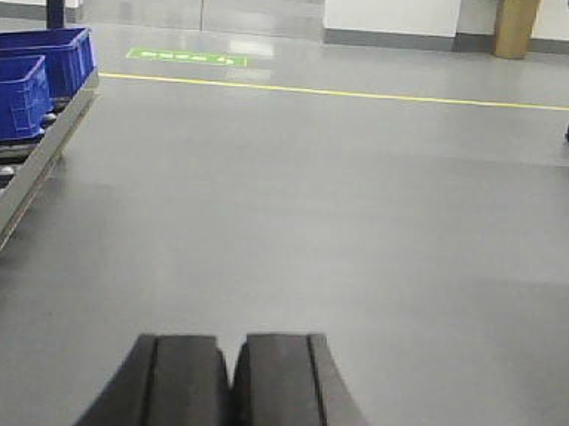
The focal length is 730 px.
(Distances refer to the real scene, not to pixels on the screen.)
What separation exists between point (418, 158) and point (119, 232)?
4.787 feet

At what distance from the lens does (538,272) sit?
2281mm

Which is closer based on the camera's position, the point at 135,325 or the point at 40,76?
the point at 135,325

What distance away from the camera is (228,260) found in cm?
213.8

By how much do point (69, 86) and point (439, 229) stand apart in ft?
4.286

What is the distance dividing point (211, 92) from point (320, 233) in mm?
1732

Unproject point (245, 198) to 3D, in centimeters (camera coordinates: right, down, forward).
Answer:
(-13.4, -5.2, 258.0)

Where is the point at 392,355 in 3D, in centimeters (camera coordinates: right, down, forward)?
(25.5, 33.7, 179.0)

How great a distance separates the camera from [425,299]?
6.761 feet

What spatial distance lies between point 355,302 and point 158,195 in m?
0.864

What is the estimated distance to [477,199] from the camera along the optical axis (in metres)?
2.786

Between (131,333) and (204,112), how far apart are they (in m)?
1.951

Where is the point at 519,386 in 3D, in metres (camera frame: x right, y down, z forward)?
(0.527, 0.391, 1.741)

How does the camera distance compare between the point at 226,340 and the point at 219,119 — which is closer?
the point at 226,340

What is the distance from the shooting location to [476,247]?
7.893ft

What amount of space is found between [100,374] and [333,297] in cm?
68.9

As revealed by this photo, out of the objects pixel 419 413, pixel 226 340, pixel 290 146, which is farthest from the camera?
pixel 290 146

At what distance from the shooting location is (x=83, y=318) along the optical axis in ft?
5.828

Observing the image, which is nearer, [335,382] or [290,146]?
[335,382]

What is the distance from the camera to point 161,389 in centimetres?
10.3

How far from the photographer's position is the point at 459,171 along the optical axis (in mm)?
3054

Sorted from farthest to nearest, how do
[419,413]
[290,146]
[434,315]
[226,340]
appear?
1. [290,146]
2. [434,315]
3. [226,340]
4. [419,413]

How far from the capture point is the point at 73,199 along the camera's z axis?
2.415 meters
